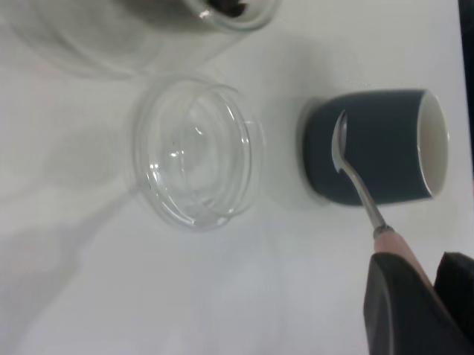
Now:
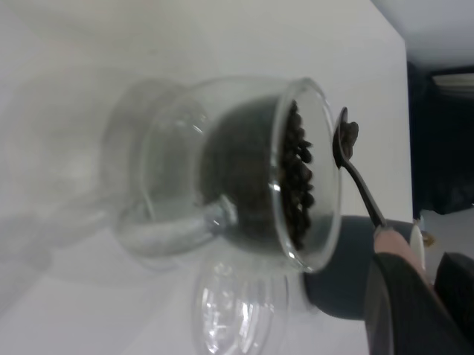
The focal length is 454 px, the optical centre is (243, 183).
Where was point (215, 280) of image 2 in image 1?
[176, 122]
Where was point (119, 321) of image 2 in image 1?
[30, 121]
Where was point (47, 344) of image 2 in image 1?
out of view
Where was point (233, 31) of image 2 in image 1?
out of view
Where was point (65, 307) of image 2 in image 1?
out of view
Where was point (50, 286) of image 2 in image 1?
out of view
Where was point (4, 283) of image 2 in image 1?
out of view
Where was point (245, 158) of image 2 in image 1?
out of view
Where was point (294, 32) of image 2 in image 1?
out of view
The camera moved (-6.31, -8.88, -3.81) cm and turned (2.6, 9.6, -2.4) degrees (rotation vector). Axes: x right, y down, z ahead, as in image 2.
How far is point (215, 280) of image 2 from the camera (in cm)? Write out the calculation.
Match in image 1: (176, 122)
Lens distortion: small
Corrected for the turn = (176, 122) rotated by (-2.6, -9.6, 2.4) degrees = (98, 136)
Disparity in y = 136 - 280 = -144 px
Pixels from centre = 136 - 183 = -47 px
Depth = (focal length × move down - pixels from centre × move ahead) / disparity = (454 × (-8.88) - (-47) × (-3.81)) / (-144) = (-4031.52 - 179.07) / (-144) = -4210.59 / (-144) = 29.2 cm
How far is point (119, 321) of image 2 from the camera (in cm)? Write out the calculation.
Match in image 1: (30, 121)
Lens distortion: small
Corrected for the turn = (30, 121) rotated by (-2.6, -9.6, 2.4) degrees = (-67, 125)
Disparity in y = 125 - 321 = -196 px
Pixels from centre = 125 - 183 = -58 px
Depth = (focal length × move down - pixels from centre × move ahead) / disparity = (454 × (-8.88) - (-58) × (-3.81)) / (-196) = (-4031.52 - 220.98) / (-196) = -4252.5 / (-196) = 21.7 cm
